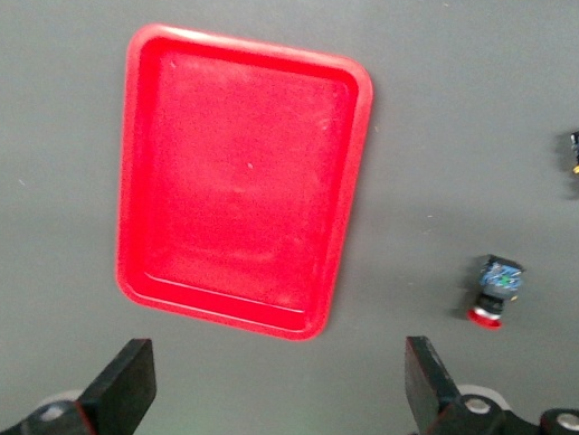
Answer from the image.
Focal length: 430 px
### Work out whether point (211, 144) or point (75, 405) is the more distant one.
point (211, 144)

### Which of point (31, 366) and point (227, 249) is at the greater distance from the camera?
point (31, 366)

### At what distance from the camera does point (371, 415) appear? I need it in m. Roughly is fine.
approximately 0.58 m

### Using depth, how far is point (31, 366) from point (244, 313)? I need it in m. Roughly is fine.
approximately 0.36 m

### Please compute the straight-line distance between point (227, 249) and point (375, 426). I need it in m. Roughly is fine.
approximately 0.31 m

### What's the length of the vector from point (211, 144) to point (371, 415)? I need it in m. Roughly is fine.
approximately 0.41 m

### Would you say point (375, 426) sits under 1 m away from the camera? Reply YES or NO.
YES

